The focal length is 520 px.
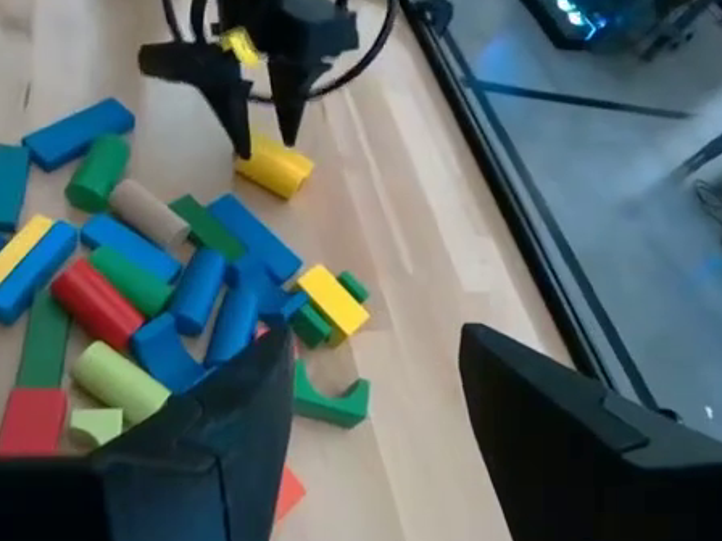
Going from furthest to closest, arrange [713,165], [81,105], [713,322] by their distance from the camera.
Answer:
[713,165]
[713,322]
[81,105]

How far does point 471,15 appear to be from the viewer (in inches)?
118.70

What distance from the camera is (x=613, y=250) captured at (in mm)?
2316

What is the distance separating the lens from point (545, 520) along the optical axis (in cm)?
8.1

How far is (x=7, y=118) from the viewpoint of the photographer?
0.415 meters

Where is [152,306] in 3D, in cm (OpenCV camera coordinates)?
(-14.6, 2.5, 35.9)

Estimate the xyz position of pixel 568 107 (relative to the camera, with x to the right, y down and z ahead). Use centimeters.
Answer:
(112.1, -88.9, 288.6)

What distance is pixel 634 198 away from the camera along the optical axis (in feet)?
8.616

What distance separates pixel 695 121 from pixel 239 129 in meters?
3.877

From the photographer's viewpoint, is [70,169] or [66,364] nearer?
[66,364]

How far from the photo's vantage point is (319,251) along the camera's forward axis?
0.479 metres

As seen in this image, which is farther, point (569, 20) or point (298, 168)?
point (569, 20)

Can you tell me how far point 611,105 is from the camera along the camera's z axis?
10.238ft

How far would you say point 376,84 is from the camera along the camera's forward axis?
2.156ft

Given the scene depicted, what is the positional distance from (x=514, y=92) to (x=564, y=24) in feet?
3.264

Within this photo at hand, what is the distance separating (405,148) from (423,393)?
0.970ft

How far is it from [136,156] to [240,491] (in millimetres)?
442

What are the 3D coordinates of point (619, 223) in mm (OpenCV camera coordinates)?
(1181, -218, 2452)

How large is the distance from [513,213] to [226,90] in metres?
0.365

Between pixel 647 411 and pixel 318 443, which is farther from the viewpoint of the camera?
pixel 318 443

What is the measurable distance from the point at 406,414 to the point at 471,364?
0.335 meters

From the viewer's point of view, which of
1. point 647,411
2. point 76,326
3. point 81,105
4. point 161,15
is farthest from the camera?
point 161,15

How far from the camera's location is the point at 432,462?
0.416 metres
